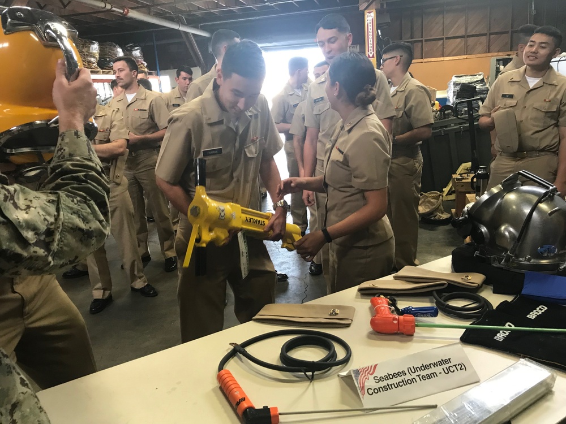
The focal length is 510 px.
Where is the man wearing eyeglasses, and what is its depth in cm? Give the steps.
Location: (406, 149)
Endpoints: (404, 44), (406, 264)
Size in the image = √((406 − 404)² + (264 − 44)²) = 220 px
True size ≈ 167.6 cm
Depth = focal length × true size / size in the image = 510 × 167.6 / 220 = 388.5 cm
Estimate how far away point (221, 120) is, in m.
2.360
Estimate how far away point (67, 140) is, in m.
1.527
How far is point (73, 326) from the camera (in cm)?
203.2
